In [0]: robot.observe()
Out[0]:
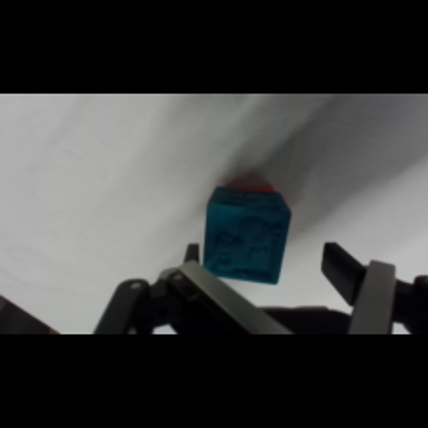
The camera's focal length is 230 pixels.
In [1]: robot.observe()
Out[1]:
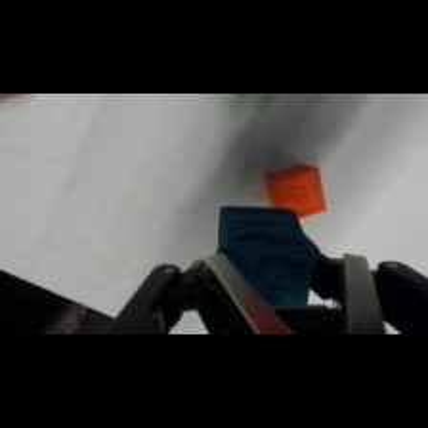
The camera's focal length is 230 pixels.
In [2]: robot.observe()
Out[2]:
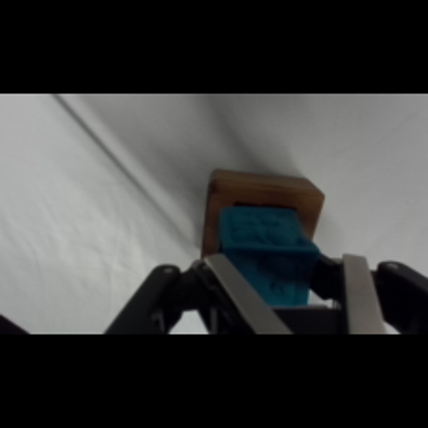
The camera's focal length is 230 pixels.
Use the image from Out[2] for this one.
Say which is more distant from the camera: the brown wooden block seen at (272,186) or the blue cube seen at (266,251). brown wooden block
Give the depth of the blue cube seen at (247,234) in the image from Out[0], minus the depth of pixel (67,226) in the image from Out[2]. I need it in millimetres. -78
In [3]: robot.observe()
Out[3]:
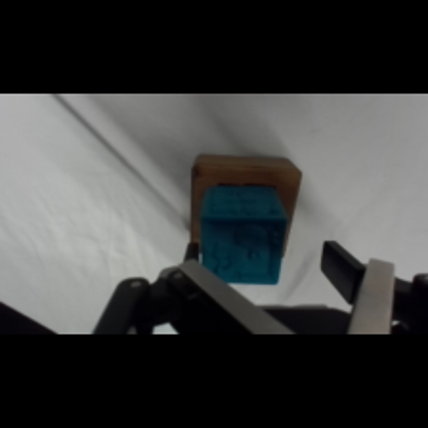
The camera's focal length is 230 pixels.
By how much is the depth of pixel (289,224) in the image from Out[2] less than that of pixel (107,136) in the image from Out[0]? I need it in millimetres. 88
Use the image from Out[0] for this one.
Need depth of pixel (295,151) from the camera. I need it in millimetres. 229
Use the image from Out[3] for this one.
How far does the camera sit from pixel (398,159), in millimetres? 207
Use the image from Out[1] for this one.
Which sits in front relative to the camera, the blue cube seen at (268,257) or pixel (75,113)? blue cube seen at (268,257)
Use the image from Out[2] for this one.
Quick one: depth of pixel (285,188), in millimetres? 171
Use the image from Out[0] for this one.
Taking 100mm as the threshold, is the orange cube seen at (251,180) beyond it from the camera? yes
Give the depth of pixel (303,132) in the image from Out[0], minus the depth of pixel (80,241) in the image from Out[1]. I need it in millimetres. -122
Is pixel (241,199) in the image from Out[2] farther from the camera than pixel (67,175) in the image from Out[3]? no
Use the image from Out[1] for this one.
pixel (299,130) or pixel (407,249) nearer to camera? pixel (299,130)
